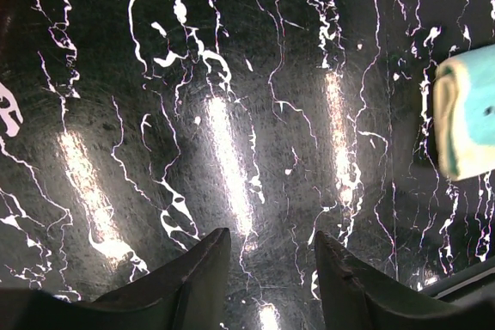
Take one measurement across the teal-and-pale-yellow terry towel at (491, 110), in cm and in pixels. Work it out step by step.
Real size ≈ 12.8 cm
Edge pixels: (491, 45), (491, 168)
Size in the image = 168 - 45 = 123 px
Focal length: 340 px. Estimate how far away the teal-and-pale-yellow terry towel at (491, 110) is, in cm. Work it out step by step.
Depth = focal length * real size / size in the image = 340 * 12.8 / 123 = 35.4 cm
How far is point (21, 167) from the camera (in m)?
0.23
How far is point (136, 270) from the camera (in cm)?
27.6
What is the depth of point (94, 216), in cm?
25.3
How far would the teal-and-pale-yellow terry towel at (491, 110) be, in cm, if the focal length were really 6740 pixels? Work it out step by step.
Depth = focal length * real size / size in the image = 6740 * 12.8 / 123 = 701.4 cm
